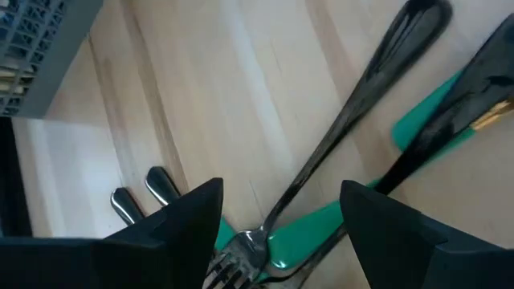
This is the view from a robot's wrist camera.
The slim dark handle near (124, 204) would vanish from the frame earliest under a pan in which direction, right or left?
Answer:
right
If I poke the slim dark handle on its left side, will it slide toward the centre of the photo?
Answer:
yes
